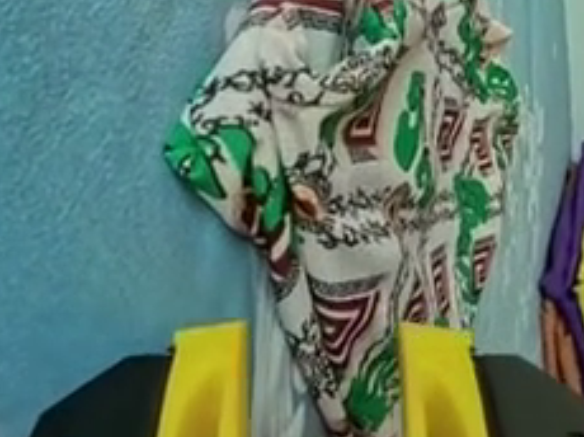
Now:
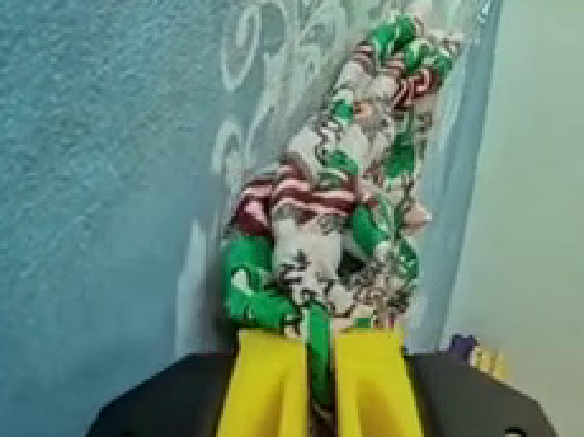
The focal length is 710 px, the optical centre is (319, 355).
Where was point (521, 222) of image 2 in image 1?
out of view
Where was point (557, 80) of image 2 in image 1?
out of view
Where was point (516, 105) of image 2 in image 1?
out of view
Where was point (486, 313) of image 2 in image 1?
out of view
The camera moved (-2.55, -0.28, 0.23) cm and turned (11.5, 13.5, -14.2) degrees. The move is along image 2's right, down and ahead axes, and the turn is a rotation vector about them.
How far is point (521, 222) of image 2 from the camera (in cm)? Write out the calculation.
Same point in image 1: out of view, so can't triangulate
Estimated depth ~ 119.1 cm
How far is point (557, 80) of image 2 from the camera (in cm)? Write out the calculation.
Same point in image 1: out of view, so can't triangulate
Estimated depth ~ 101.4 cm
